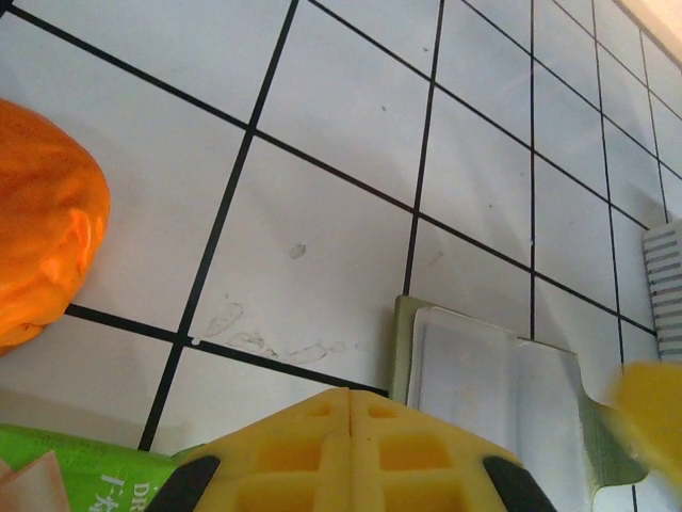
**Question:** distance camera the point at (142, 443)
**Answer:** 5.6 in

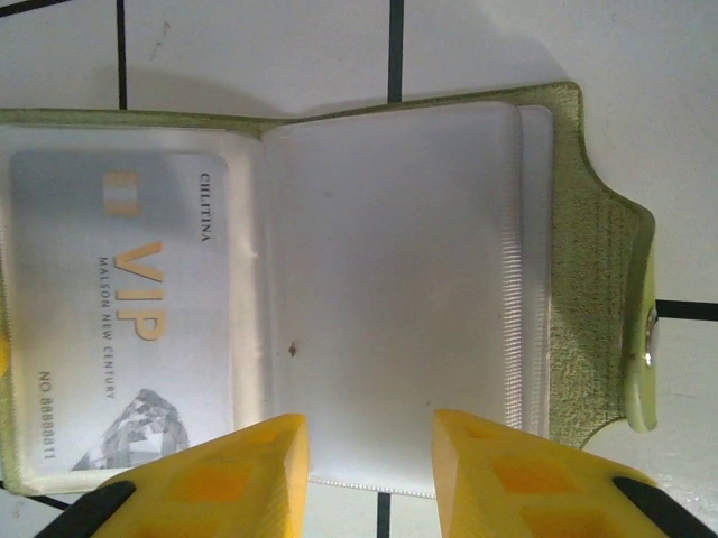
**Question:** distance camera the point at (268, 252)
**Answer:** 4.7 in

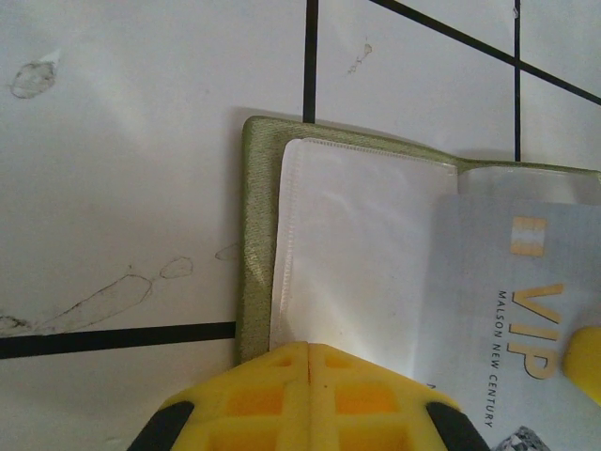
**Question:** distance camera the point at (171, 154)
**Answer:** 3.3 in

